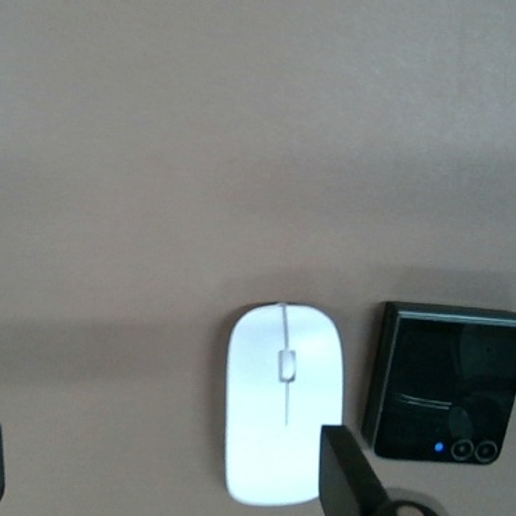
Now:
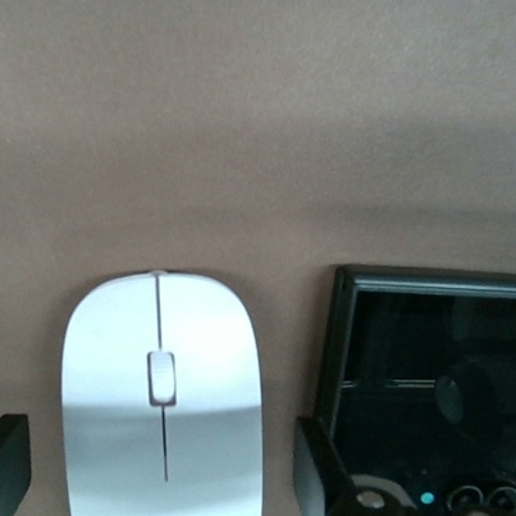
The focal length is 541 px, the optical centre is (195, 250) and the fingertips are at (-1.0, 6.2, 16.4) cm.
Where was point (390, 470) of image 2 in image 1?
[415, 438]
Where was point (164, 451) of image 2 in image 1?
[286, 408]
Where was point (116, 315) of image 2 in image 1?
[260, 328]
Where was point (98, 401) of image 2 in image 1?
[249, 378]
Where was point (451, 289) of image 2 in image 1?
[456, 319]
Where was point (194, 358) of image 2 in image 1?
[306, 355]
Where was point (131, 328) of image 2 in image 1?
[269, 336]
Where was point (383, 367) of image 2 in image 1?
[412, 375]
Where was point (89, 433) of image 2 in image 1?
[243, 396]
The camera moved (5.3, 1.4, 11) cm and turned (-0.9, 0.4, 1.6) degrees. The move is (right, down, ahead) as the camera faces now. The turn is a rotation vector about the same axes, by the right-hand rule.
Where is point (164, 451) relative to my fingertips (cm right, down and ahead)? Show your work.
Match in image 1: (286, 408)
Lens distortion: small
Without the rotation = (286, 408) rotated by (0.9, -0.4, -1.6) degrees = (286, 396)
Disparity in x = 286 - 164 = 122 px
Pixels from centre = 286 - 195 = 91 px
Depth = (focal length * move right - pixels from centre * move ahead) / disparity = (541 * 5.3 - 91 * 11) / 122 = (2867.3 - 1001) / 122 = 1866.3 / 122 = 15.3 cm
Right of the camera = (x - centre x) * depth / focal length = (164 - 195) * 15.3 / 541 = -0.9 cm
Down from the camera = (y - centre y) * depth / focal length = (451 - 250) * 15.3 / 541 = 5.7 cm
Offset = (right, down, depth) - fingertips = (-0.9, 5.7, 15.3) - (-1.0, 6.2, 16.4) = (0.1, -0.5, -1.1) cm
Would the fingertips close on that exact spot? yes
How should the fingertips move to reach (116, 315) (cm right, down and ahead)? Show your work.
Match in image 1: (260, 328)
Lens distortion: small
Without the rotation = (260, 328) rotated by (0.9, -0.4, -1.6) degrees = (258, 317)
Disparity in x = 258 - 116 = 142 px
Pixels from centre = 258 - 195 = 63 px
Depth = (focal length * move right - pixels from centre * move ahead) / disparity = (541 * 5.3 - 63 * 11) / 142 = (2867.3 - 693) / 142 = 2174.3 / 142 = 15.3 cm
Right of the camera = (x - centre x) * depth / focal length = (116 - 195) * 15.3 / 541 = -2.2 cm
Down from the camera = (y - centre y) * depth / focal length = (315 - 250) * 15.3 / 541 = 1.8 cm
Offset = (right, down, depth) - fingertips = (-2.2, 1.8, 15.3) - (-1.0, 6.2, 16.4) = (-1.2, -4.4, -1.1) cm
Would the fingertips close on that exact spot? no
